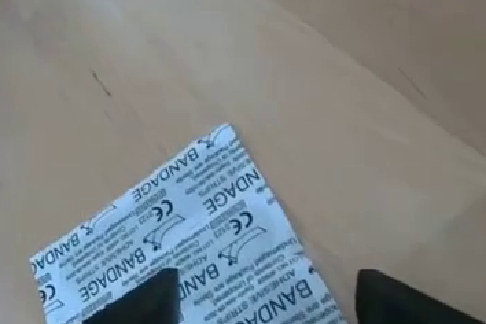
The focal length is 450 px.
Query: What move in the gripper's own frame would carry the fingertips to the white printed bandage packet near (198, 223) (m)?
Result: Left 0.021 m, up 0.005 m, forward 0.032 m
